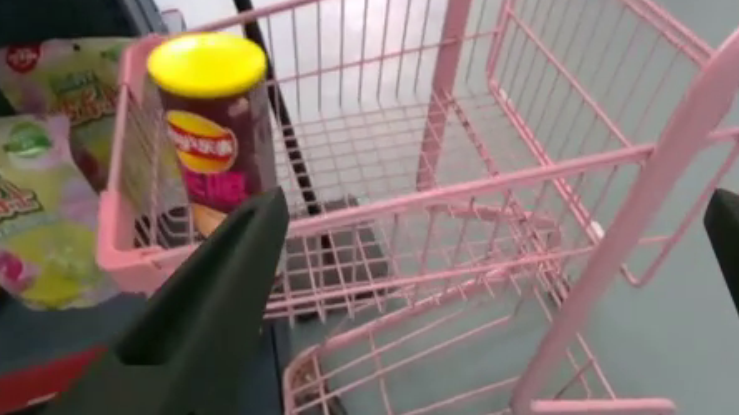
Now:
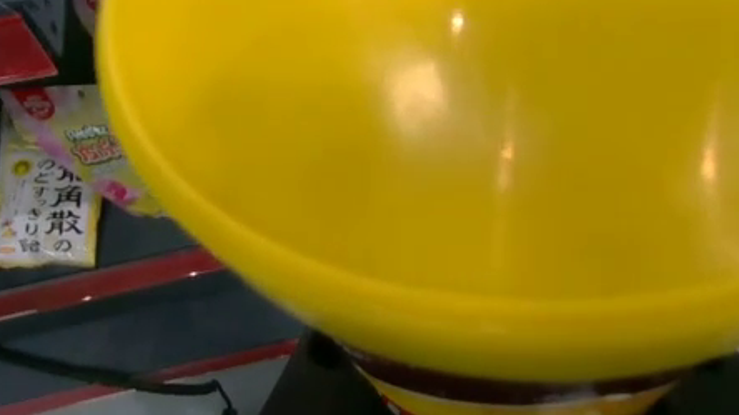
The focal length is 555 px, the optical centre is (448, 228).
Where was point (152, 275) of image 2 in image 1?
[45, 386]
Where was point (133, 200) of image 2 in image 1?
[32, 282]
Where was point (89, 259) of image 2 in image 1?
out of view
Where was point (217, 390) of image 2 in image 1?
out of view
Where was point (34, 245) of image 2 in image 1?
out of view
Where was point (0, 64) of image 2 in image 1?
out of view
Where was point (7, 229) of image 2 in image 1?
out of view
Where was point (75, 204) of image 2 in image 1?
out of view
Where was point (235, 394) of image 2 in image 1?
out of view
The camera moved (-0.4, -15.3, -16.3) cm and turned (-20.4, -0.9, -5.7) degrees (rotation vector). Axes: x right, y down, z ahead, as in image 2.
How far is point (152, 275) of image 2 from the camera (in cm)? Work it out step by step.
Match in image 1: (45, 386)
Lens distortion: small
Corrected for the turn = (45, 386) rotated by (20.4, 0.9, 5.7) degrees = (64, 145)
Parallax in y = 145 - 275 = -130 px
Pixels from centre = 145 - 228 = -83 px
Depth = (focal length * move down - pixels from centre * move ahead) / parallax = (555 * (-15.3) - (-83) * (-16.3)) / (-130) = (-8491.5 - 1352.9) / (-130) = -9844.4 / (-130) = 75.7 cm
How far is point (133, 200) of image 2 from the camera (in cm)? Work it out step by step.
Match in image 1: (32, 282)
Lens distortion: small
Corrected for the turn = (32, 282) rotated by (20.4, 0.9, 5.7) degrees = (35, 38)
Parallax in y = 38 - 200 = -162 px
Pixels from centre = 38 - 228 = -190 px
Depth = (focal length * move down - pixels from centre * move ahead) / parallax = (555 * (-15.3) - (-190) * (-16.3)) / (-162) = (-8491.5 - 3097) / (-162) = -11588.5 / (-162) = 71.5 cm
